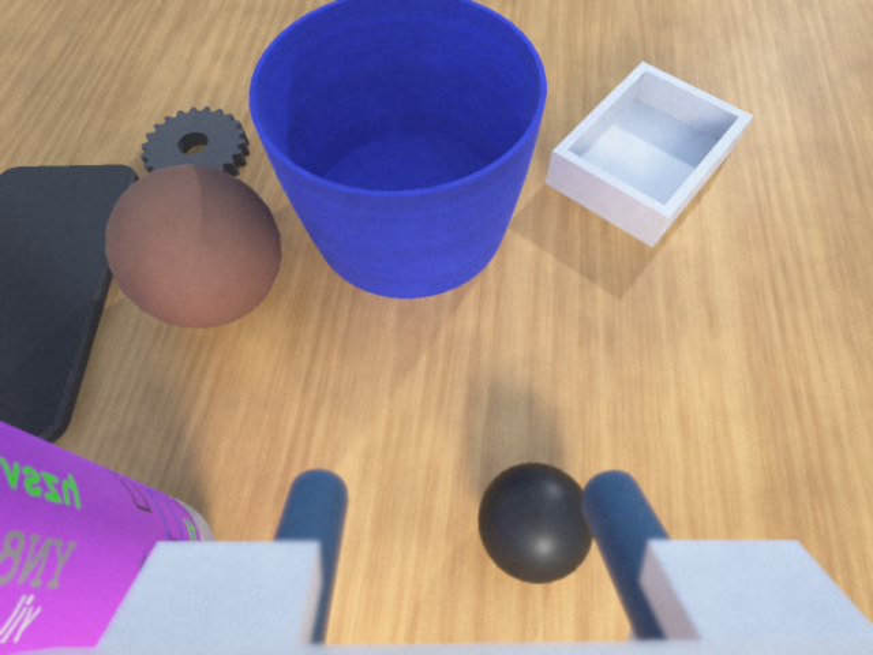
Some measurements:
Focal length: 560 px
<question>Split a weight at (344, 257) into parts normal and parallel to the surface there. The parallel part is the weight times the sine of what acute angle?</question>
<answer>~83°.</answer>
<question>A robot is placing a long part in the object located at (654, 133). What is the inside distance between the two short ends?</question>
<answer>~2.9 inches.</answer>
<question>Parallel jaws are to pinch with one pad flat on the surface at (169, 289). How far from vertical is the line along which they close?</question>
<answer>~63°.</answer>
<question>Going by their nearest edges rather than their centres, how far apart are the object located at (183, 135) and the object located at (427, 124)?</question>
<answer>~1.8 inches.</answer>
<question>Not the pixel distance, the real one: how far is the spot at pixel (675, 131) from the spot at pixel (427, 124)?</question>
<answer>~5.2 inches.</answer>
